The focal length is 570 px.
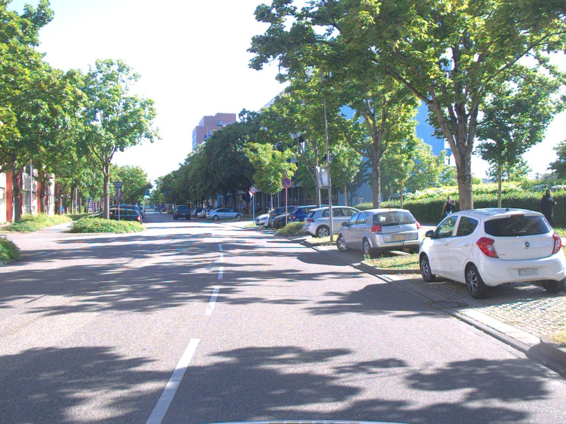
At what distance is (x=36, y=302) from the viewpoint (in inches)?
384

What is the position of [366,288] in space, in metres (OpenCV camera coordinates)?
(1.69, 1.48, 11.53)

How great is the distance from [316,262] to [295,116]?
14.5 meters

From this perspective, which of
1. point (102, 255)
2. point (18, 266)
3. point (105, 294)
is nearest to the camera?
point (105, 294)

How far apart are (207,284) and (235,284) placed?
0.59 m

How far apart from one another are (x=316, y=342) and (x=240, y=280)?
5.95 meters

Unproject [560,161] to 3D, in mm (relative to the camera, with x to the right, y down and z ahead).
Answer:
(22041, -3823, 45261)

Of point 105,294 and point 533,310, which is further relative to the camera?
point 105,294

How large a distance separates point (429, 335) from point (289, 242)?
18.9 meters

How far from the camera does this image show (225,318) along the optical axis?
8.11 m

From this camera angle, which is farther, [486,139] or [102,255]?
[486,139]

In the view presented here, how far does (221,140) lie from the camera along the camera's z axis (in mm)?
68829

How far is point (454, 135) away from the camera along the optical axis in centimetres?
1594

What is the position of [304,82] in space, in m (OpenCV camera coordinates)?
(0.98, -5.56, 25.62)

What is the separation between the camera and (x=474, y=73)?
567 inches

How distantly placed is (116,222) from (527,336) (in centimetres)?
3369

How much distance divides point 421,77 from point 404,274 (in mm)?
4900

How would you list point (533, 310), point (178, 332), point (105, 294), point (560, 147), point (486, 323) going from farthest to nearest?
point (560, 147)
point (105, 294)
point (533, 310)
point (486, 323)
point (178, 332)

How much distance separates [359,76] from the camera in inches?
567

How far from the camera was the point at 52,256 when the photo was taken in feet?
63.5

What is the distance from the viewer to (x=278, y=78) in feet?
46.5

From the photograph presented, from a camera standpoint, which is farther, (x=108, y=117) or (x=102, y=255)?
(x=108, y=117)

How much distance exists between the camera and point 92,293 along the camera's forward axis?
10.9 metres
